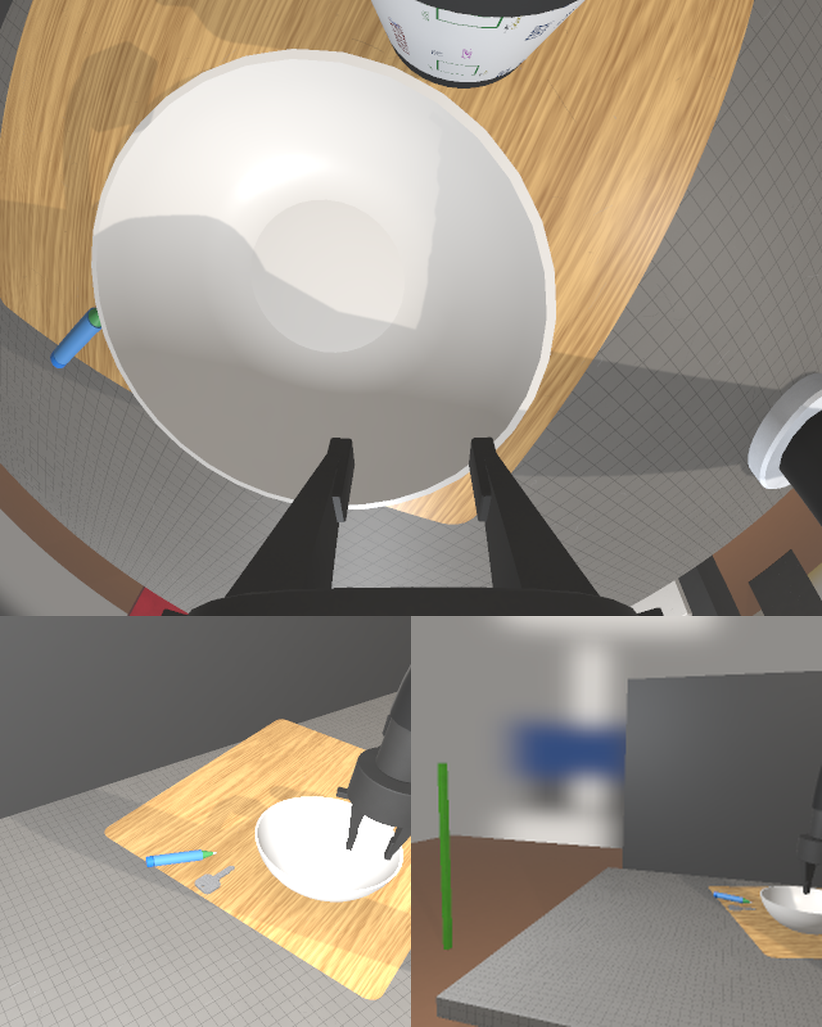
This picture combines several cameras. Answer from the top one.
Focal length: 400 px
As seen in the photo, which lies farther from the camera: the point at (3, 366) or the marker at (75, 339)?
point at (3, 366)
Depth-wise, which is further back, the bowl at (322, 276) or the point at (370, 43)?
bowl at (322, 276)
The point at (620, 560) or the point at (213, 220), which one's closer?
point at (213, 220)
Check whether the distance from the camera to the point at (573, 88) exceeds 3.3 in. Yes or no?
yes
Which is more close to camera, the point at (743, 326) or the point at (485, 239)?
point at (485, 239)
